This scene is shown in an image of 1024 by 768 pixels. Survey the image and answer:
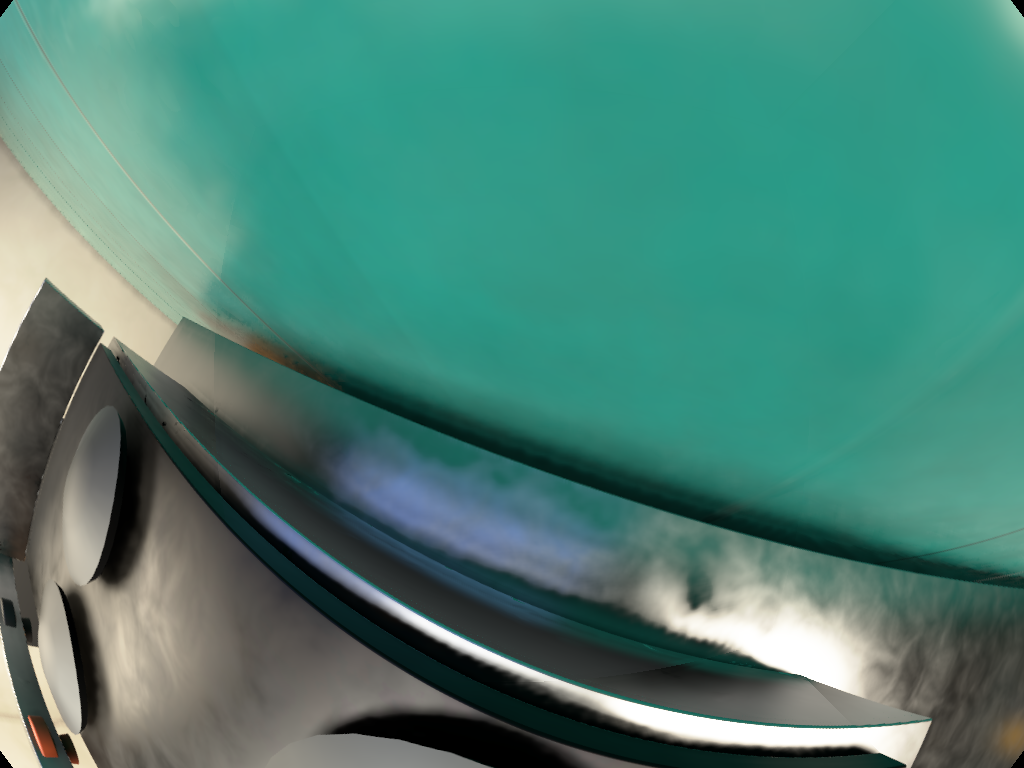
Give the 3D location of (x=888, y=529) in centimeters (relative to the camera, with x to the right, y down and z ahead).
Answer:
(40.4, 15.6, 24.1)

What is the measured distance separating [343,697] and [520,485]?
0.969ft

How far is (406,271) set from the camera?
0.713 ft

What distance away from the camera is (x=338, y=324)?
0.354 meters

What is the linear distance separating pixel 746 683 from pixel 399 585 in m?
0.276

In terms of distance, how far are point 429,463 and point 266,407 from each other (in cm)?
31.8

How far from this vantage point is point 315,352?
50.6cm

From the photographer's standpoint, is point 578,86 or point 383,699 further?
point 383,699

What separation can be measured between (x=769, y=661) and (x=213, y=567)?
49.7 cm

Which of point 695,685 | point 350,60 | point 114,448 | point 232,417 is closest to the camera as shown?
point 350,60

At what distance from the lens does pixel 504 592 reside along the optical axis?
352 mm

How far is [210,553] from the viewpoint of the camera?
0.171 m

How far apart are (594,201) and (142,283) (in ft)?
5.377

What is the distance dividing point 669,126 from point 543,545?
373 mm

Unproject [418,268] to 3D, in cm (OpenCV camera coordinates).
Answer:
(-5.4, -6.7, 21.0)

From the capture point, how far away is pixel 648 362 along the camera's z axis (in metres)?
0.200

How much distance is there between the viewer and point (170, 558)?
172mm

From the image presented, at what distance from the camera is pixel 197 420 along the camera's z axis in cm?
34.7

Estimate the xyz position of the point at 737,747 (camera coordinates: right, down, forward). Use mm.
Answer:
(114, 184, 103)

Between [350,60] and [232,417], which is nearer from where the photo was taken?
[350,60]

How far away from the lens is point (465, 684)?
13.9cm

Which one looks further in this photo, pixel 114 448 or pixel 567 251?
pixel 114 448

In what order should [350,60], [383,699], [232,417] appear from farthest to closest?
[232,417], [383,699], [350,60]
